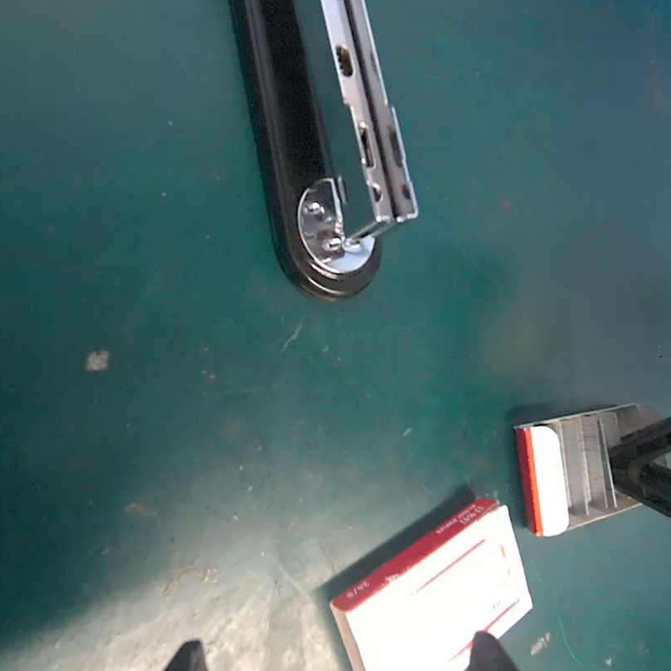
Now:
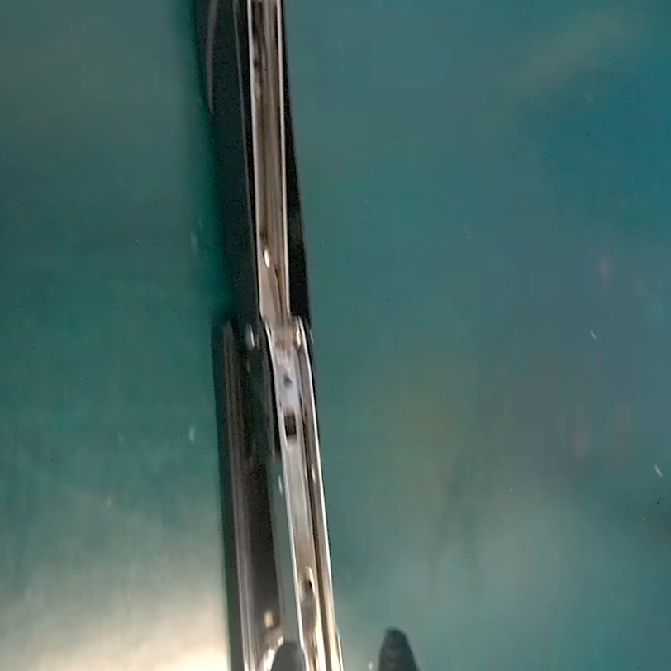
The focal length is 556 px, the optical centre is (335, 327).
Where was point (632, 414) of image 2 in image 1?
out of view
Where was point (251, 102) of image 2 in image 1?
out of view
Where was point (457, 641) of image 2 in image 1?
[545, 275]
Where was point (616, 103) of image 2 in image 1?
out of view
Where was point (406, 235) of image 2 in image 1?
out of view
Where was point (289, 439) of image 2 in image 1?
out of view
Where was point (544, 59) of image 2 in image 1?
out of view
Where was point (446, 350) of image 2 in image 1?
out of view
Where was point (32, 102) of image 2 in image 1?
out of view
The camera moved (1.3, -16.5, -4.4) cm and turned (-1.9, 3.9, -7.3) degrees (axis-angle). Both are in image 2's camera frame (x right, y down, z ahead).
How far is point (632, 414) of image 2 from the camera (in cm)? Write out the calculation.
Same point in image 1: out of view, so can't triangulate
Depth ≈ 37.2 cm
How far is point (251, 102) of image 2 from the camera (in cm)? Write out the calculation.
Same point in image 1: out of view, so can't triangulate
Depth ≈ 19.5 cm
